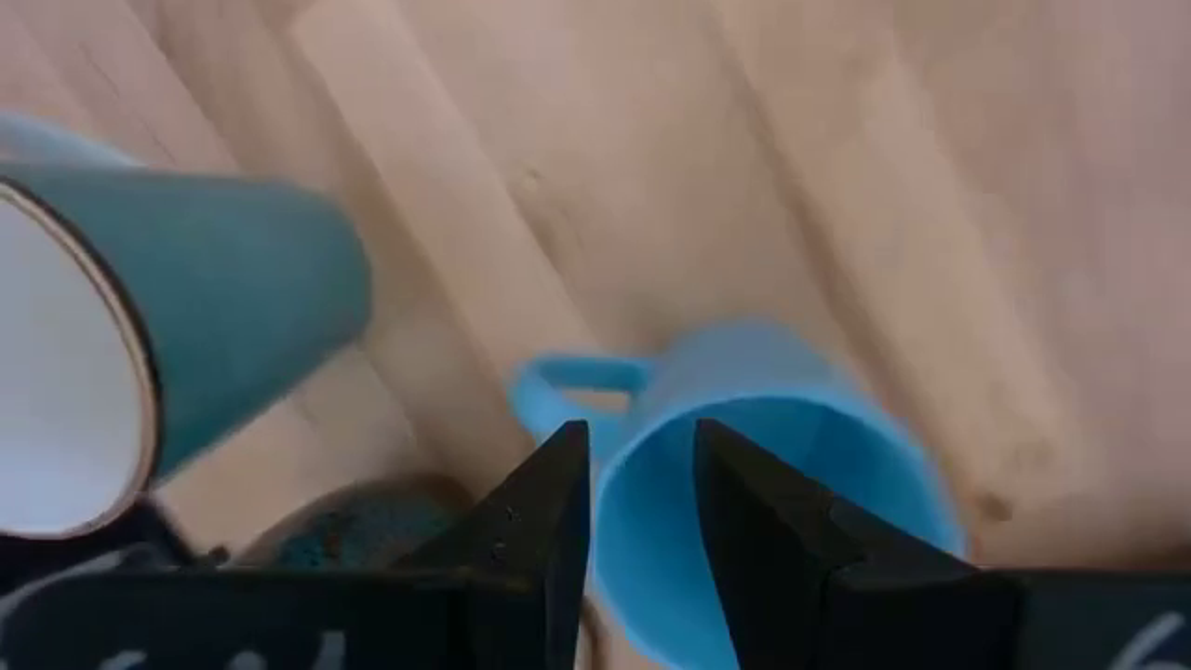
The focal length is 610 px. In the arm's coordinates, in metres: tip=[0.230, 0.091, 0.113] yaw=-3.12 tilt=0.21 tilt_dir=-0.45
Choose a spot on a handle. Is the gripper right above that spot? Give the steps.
Handle: at (568, 378)
Spot straight below the gripper: (681, 304)
Gap right in the image ≈ -0.043 m
Gap up in the image ≈ -0.031 m
Image right, in the arm's axes = (cos(yaw), sin(yaw)) = (cos(-3.12), sin(-3.12)) = (-1.000, -0.022)
Image up, in the arm's axes = (-sin(yaw), cos(yaw)) = (0.022, -1.000)
Move = gap right · image right + gap up · image up = -0.043 · (-1.000, -0.022) + (-0.031) · (0.022, -1.000) = (0.042, 0.032) m
Goal = tip + move = (0.230, 0.091) + (0.042, 0.032) = (0.272, 0.123) m
Length of the move = √(0.042² + 0.032²) = 0.053 m
Lined up (within 0.02 m)? 0.053 ≥ 0.02, so no
